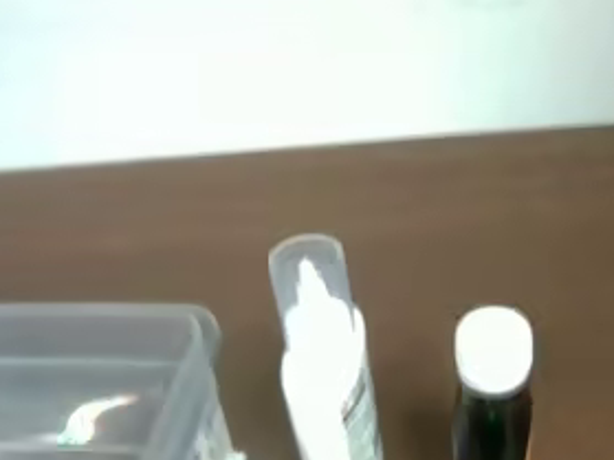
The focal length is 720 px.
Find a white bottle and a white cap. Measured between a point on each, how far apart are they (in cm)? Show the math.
White bottle: at (326, 379), depth ≈ 28.7 cm
White cap: at (494, 351), depth ≈ 27.5 cm
Offset in the image plane ≈ 6.7 cm
Depth offset = 28.7 - 27.5 = 1.2 cm
Total distance = √(offset in the image plane² + depth offset²) = √(6.7² + 1.2²) = 6.8 cm
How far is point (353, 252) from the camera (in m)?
0.52
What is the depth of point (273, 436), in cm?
39.5
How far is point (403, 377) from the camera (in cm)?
42.1
